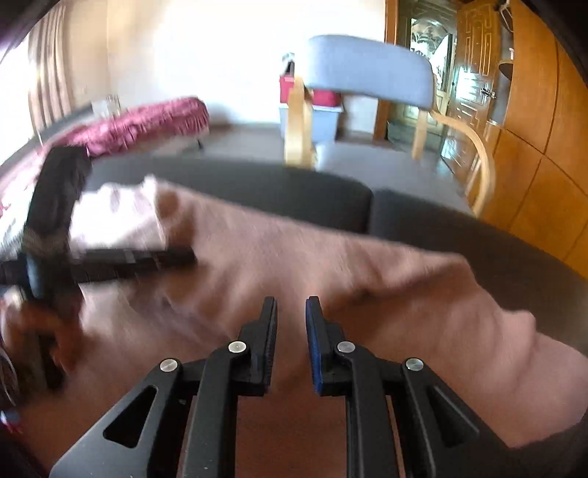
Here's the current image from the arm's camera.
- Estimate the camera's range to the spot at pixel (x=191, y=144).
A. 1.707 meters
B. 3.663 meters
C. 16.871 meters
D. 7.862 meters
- A.
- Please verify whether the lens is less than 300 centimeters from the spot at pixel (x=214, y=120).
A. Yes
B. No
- A.
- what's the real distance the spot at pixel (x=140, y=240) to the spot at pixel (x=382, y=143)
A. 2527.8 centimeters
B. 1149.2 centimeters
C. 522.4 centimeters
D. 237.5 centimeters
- D.
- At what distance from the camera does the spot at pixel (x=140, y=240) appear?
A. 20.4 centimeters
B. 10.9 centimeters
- A.
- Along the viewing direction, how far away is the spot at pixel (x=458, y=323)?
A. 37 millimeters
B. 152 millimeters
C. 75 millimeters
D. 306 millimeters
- B.
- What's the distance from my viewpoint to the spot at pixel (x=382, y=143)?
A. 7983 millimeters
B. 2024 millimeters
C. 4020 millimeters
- B.
